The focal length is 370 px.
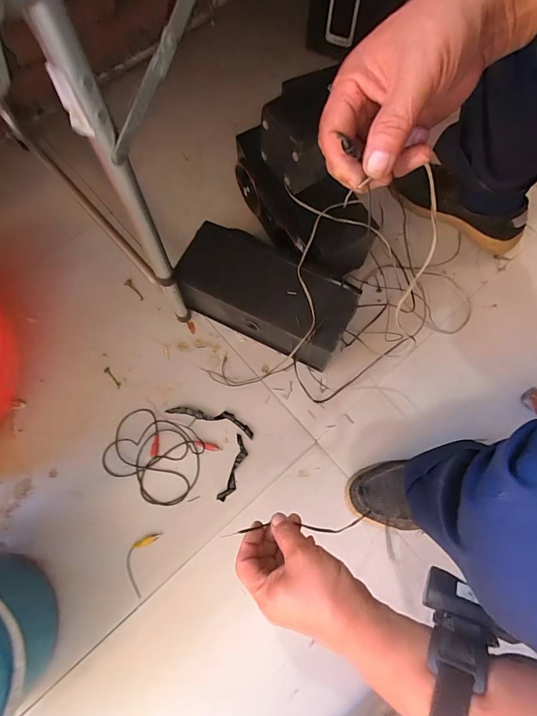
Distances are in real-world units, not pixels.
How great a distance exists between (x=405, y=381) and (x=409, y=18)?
519mm

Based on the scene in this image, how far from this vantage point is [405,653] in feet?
0.869

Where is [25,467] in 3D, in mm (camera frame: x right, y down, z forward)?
(-395, 178, 605)

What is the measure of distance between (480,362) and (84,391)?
2.326 feet

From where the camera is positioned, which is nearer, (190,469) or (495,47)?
(495,47)

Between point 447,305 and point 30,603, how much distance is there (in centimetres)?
81.7

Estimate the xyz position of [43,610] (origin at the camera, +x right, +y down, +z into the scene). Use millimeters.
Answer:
(-320, 358, 530)

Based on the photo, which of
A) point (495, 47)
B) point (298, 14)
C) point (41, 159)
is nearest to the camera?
point (495, 47)

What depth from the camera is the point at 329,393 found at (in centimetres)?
64.5

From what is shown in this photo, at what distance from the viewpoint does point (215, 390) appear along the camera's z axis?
64.0cm

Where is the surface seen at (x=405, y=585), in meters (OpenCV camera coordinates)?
(0.204, 0.340, 0.557)

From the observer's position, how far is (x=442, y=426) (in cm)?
62.6

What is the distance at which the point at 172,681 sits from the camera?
53.5 cm

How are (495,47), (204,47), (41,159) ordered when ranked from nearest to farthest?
(495,47)
(41,159)
(204,47)

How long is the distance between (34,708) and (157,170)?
92.2cm

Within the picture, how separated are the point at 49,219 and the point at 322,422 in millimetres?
643

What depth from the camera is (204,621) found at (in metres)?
0.555

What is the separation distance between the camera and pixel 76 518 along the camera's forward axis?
1.933 ft

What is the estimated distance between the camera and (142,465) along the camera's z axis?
0.608 m

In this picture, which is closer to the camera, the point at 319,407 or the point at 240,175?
the point at 319,407

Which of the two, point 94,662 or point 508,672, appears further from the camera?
point 94,662

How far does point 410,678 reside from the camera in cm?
25.4

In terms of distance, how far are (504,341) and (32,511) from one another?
859mm
